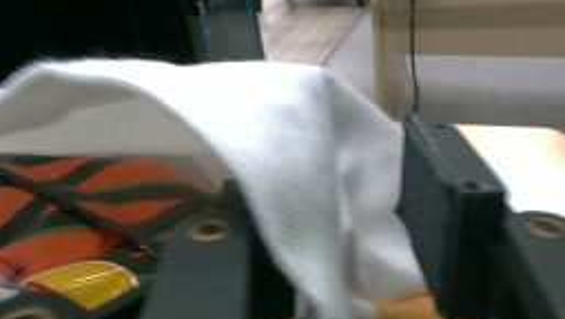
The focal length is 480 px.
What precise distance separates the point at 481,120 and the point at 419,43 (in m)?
0.492

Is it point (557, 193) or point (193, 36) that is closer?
point (557, 193)

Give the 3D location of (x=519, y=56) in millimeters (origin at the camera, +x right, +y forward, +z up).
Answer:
(760, 1467, 330)

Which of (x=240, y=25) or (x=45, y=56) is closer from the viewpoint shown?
(x=45, y=56)

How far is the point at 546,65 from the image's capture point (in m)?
2.142

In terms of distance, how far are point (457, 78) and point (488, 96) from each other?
22.0cm

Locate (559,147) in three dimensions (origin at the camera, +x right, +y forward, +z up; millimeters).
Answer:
(289, 477, 12)

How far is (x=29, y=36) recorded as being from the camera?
1.570m

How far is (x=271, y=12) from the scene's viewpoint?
3559 millimetres

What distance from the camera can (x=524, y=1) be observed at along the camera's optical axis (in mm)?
1367

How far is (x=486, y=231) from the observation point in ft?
0.236

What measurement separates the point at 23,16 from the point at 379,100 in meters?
1.198

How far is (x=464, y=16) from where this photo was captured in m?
1.456

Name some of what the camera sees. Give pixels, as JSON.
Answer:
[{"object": "packet", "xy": [67, 207]}, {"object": "cloth", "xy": [222, 116]}]

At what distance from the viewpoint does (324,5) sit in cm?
349.9

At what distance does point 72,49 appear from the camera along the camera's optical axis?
1627 mm

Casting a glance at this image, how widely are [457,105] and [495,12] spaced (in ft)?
1.979
